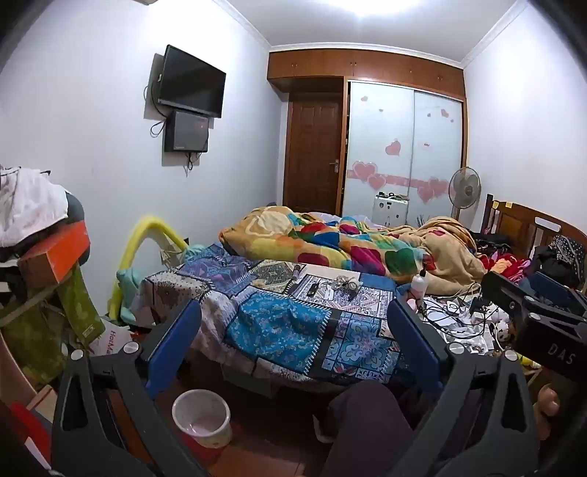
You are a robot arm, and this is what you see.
**Question:** So which is further, the spot at column 291, row 137 or the spot at column 225, row 152?
**Answer:** The spot at column 291, row 137.

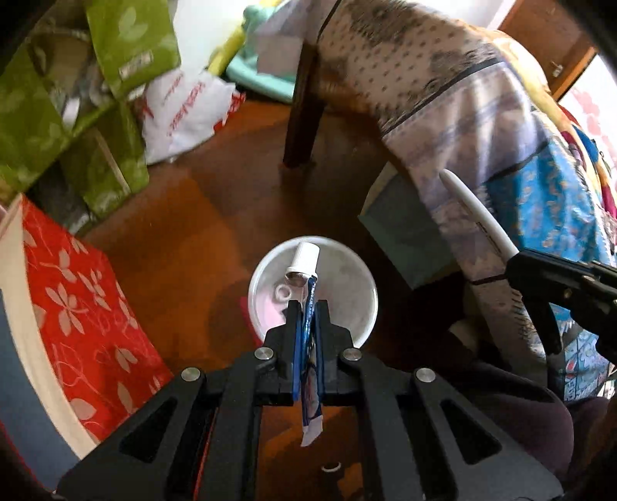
**Question:** So which is further, the spot at column 435, row 116 or the spot at column 455, row 210?
**Answer:** The spot at column 455, row 210.

